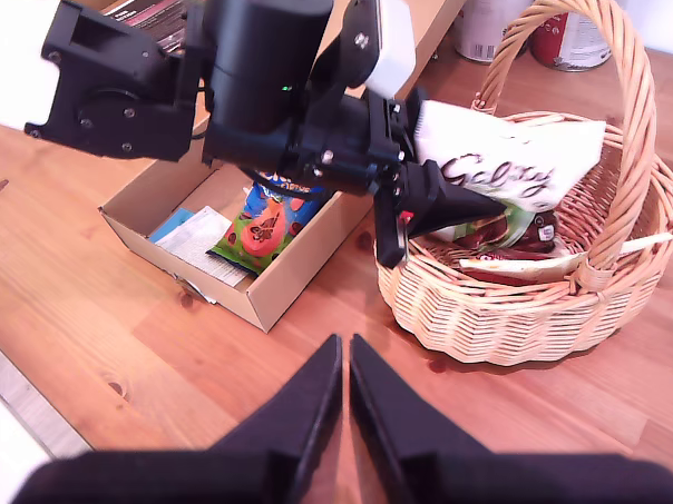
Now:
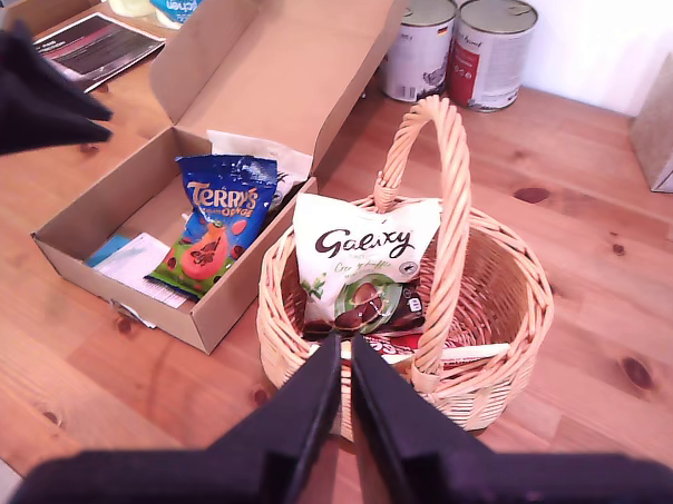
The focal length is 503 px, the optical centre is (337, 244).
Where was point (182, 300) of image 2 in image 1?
[240, 277]
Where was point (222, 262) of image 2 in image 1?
[280, 238]
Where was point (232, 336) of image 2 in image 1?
[290, 315]
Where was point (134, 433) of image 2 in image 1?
[193, 408]
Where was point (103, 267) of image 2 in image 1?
[166, 241]
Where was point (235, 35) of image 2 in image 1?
out of view
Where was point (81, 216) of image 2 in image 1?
[146, 190]
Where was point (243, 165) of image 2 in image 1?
hidden
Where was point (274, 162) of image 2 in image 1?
hidden
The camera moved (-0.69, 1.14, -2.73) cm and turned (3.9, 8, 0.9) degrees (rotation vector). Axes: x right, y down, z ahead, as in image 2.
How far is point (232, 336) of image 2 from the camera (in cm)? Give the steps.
Match in image 1: (290, 315)
Lens distortion: small
With the camera's turn undone = (290, 315) rotated by (-3.9, -8, -0.9) degrees = (218, 354)
Shift in y = 354 − 336 = 18 px
Pixels from centre = 354 − 244 = 110 px
Depth = (focal length × move down − pixels from centre × move ahead) / shift = (503 × 1.14 − 110 × (-2.73)) / 18 = (573.42 − (-300.3)) / 18 = 873.72 / 18 = 48.5 cm
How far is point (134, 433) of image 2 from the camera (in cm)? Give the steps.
Match in image 1: (193, 408)
Lens distortion: small
With the camera's turn undone = (193, 408) rotated by (-3.9, -8, -0.9) degrees = (111, 460)
Shift in y = 460 − 433 = 27 px
Pixels from centre = 460 − 244 = 216 px
Depth = (focal length × move down − pixels from centre × move ahead) / shift = (503 × 1.14 − 216 × (-2.73)) / 27 = (573.42 − (-589.68)) / 27 = 1163.1 / 27 = 43.1 cm
